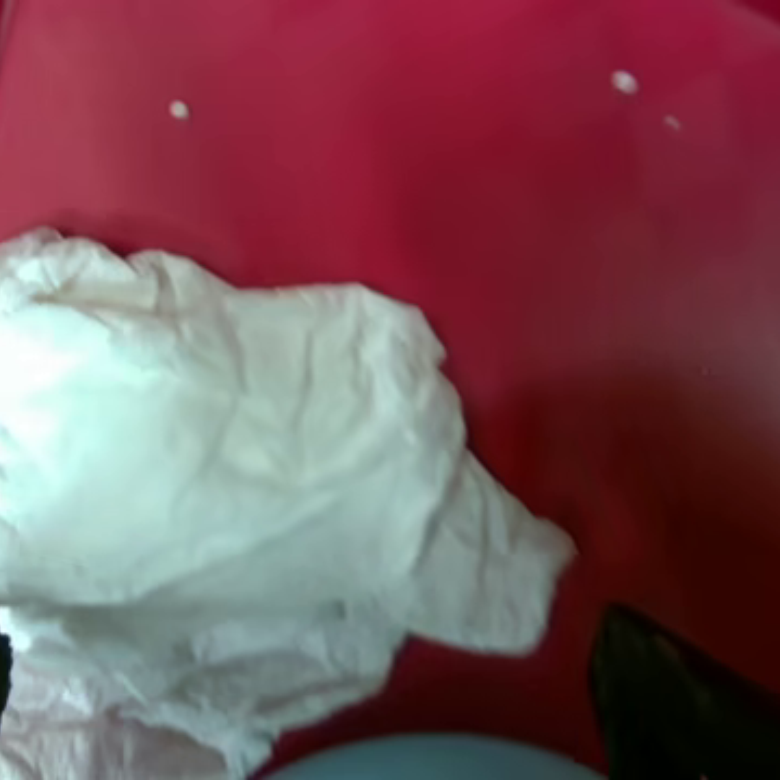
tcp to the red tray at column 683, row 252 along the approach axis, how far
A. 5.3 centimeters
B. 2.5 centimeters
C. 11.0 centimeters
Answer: B. 2.5 centimeters
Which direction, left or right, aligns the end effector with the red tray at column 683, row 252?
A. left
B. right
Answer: B. right
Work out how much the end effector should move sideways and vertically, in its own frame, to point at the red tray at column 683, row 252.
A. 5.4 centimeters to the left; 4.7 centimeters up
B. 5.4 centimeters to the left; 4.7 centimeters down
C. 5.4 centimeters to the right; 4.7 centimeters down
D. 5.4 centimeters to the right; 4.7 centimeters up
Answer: D. 5.4 centimeters to the right; 4.7 centimeters up
